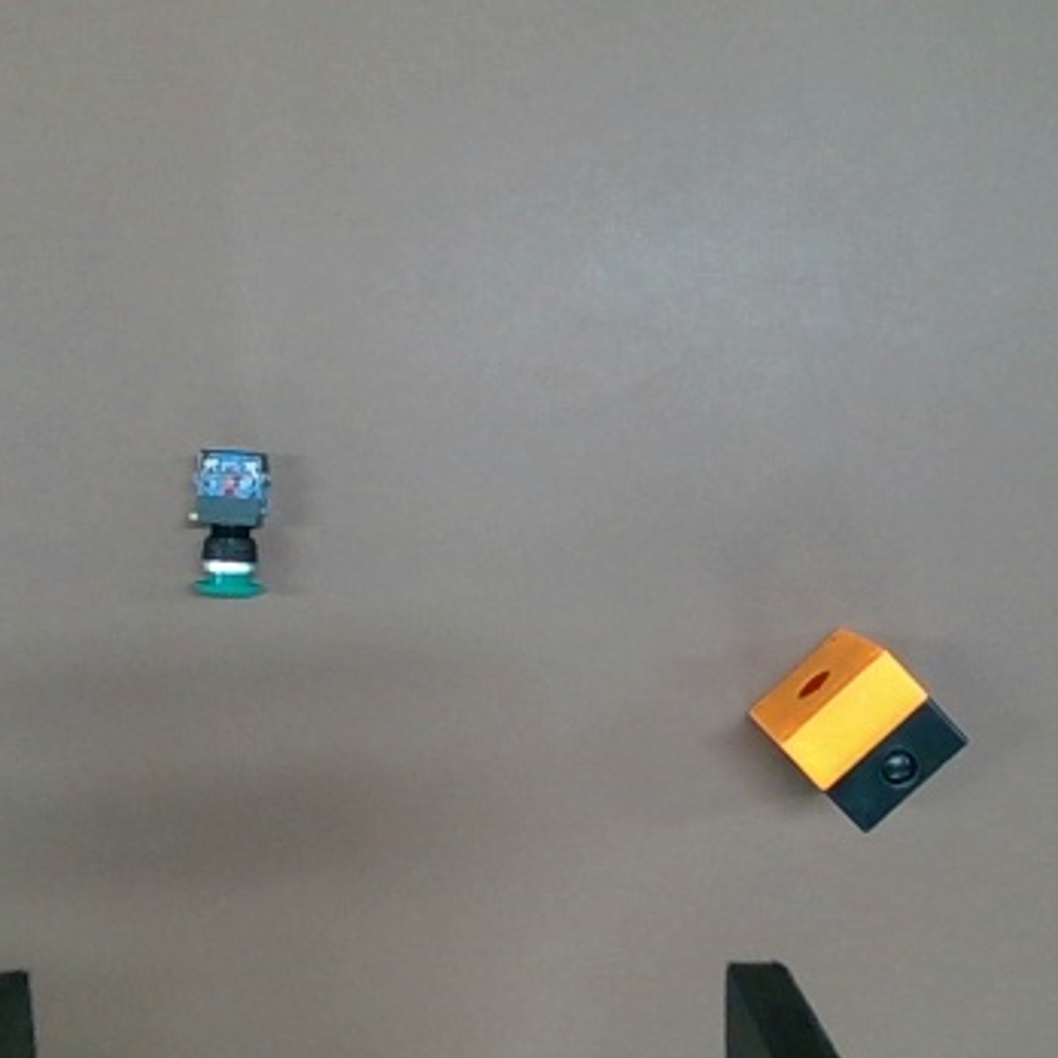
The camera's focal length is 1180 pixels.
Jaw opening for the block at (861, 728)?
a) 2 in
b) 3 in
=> b
